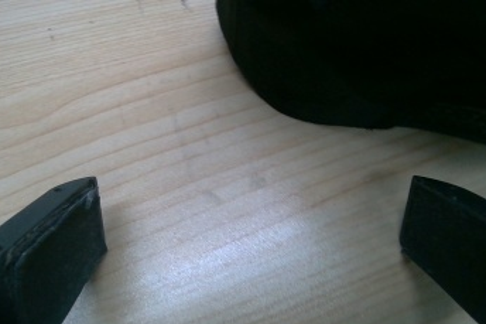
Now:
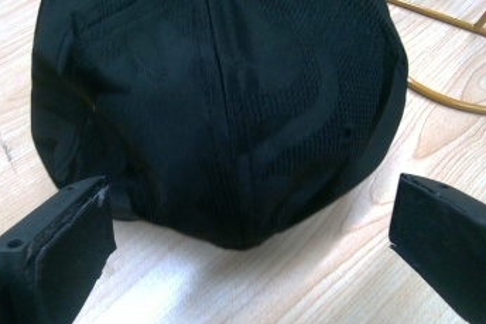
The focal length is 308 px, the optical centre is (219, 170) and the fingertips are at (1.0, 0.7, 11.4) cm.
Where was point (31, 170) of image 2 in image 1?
[164, 15]
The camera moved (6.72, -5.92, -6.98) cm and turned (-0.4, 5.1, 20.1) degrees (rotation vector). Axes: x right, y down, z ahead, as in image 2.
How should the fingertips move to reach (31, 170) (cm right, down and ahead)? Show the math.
Match in image 1: (164, 15)
Lens distortion: small
With the camera's turn undone = (164, 15) rotated by (0.4, -5.1, -20.1) degrees = (83, 42)
Shift in y = 42 - 170 = -128 px
Pixels from centre = 42 - 170 = -128 px
Depth = (focal length × move down - pixels from centre × move ahead) / shift = (308 × (-5.92) - (-128) × (-6.98)) / (-128) = (-1823.36 - 893.44) / (-128) = -2716.8 / (-128) = 21.2 cm
Right of the camera = (x - centre x) × depth / focal length = (31 - 219) × 21.2 / 308 = -12.9 cm
Down from the camera = (y - centre y) × depth / focal length = (170 - 170) × 21.2 / 308 = 0.0 cm
From the fingertips = (right, down, depth) - fingertips = (-12.9, 0.0, 21.2) - (1.0, 0.7, 11.4) = (-13.9, -0.7, 9.8) cm
Between the fingers? no
